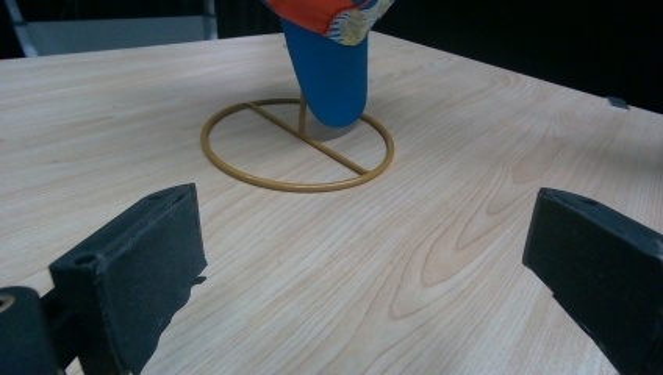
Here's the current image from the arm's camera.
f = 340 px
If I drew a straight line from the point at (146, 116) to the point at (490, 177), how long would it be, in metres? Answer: Roughly 0.294 m
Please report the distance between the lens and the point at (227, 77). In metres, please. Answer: Roughly 0.395 m
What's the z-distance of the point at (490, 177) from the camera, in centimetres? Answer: Roughly 27.1 cm
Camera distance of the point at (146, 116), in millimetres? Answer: Roughly 293 mm
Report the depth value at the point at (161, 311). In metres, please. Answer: Roughly 0.074 m
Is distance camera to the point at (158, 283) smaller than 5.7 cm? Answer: No
